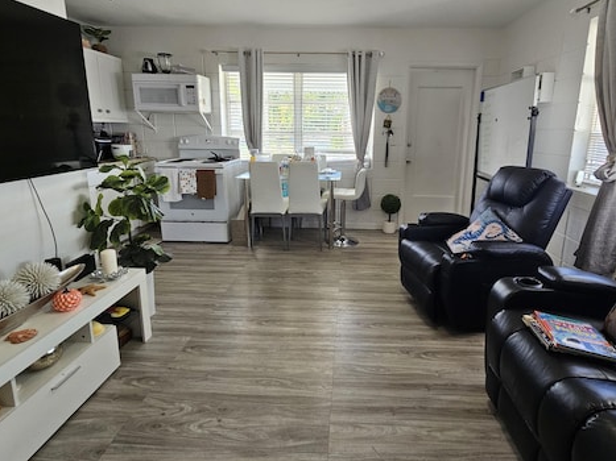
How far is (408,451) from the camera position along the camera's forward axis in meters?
1.47

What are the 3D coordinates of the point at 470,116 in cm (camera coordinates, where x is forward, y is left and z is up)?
(404, -205, 144)

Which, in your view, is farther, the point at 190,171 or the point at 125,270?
the point at 190,171

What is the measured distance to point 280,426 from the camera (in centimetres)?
162

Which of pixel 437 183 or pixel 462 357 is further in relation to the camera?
pixel 437 183

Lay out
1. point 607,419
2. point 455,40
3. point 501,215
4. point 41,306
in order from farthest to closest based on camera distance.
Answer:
point 455,40 > point 501,215 > point 41,306 > point 607,419

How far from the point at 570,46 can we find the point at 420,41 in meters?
1.75

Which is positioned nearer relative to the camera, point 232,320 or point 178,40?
point 232,320

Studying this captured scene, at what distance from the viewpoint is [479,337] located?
2.18 metres

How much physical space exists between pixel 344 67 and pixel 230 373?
355 centimetres

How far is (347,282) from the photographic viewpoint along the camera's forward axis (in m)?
3.00

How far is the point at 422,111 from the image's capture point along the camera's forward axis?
4.14 meters

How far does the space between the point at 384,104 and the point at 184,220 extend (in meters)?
2.77

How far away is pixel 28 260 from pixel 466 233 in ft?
8.55

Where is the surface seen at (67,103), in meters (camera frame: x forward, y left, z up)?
(1.82, 1.24, 0.67)

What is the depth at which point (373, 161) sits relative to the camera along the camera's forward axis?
4289 millimetres

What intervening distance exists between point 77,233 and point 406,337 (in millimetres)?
2125

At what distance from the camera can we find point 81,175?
220 centimetres

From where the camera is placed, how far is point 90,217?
2.11 m

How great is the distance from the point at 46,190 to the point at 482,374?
2.56 meters

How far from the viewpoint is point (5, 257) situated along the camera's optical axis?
1770mm

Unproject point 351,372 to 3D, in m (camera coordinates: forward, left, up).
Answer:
(1.94, -0.25, -0.76)

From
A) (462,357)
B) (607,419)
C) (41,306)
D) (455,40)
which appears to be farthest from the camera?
(455,40)
